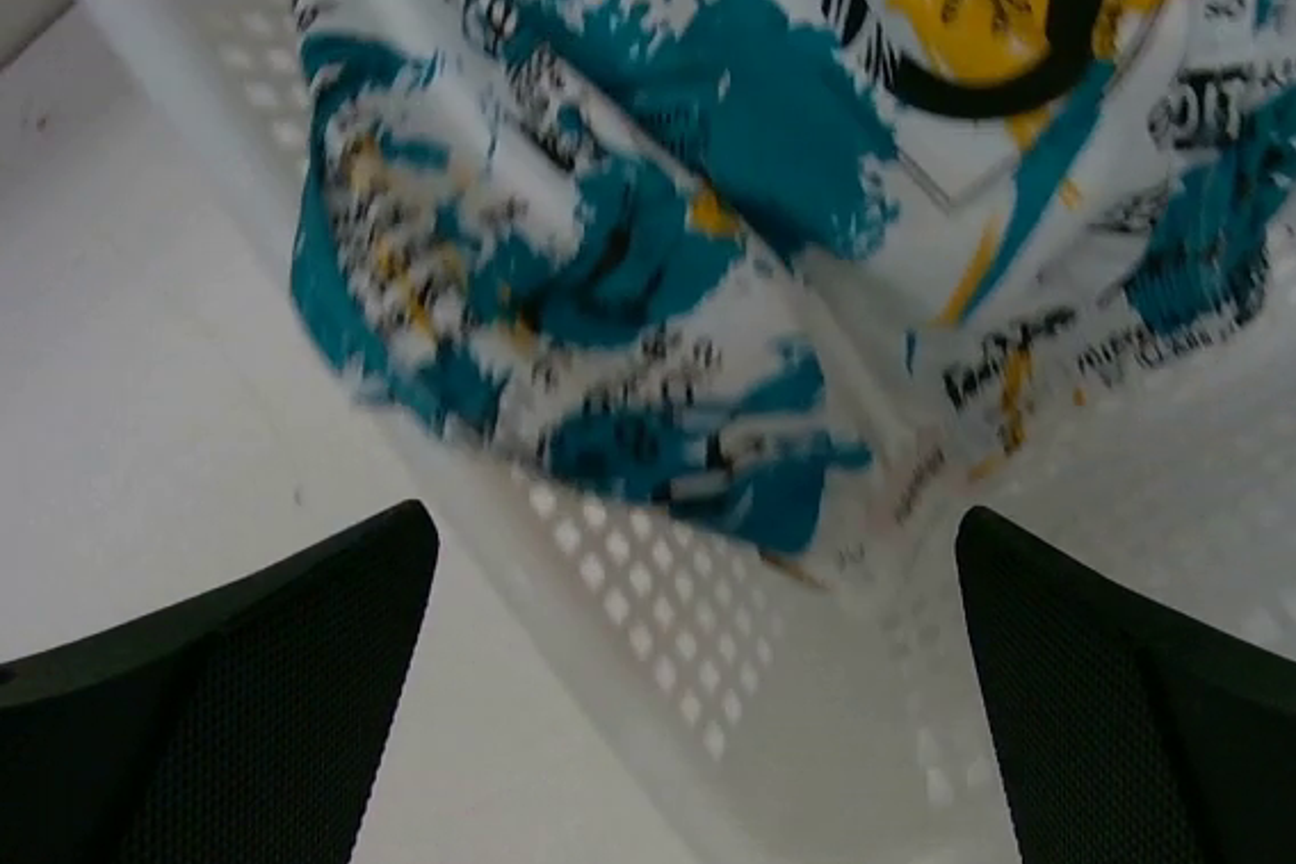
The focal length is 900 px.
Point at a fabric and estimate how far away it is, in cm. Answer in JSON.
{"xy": [742, 183], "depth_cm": 16.4}
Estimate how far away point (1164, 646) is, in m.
0.086
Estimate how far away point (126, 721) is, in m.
0.073
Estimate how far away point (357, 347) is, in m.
0.162
